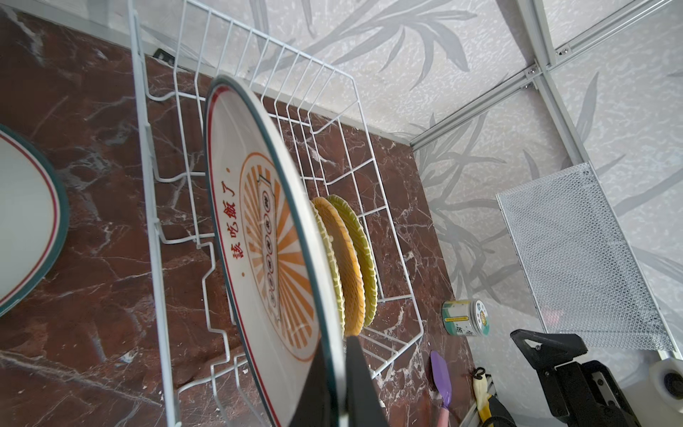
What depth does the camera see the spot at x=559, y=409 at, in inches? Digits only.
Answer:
11.0
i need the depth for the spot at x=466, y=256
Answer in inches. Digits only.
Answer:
30.4
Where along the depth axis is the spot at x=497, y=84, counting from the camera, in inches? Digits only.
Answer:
27.3
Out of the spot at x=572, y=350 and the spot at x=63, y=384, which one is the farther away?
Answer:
spot at x=572, y=350
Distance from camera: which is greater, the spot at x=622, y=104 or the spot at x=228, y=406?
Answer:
spot at x=622, y=104
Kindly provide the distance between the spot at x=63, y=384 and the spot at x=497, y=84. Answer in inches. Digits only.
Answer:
38.5
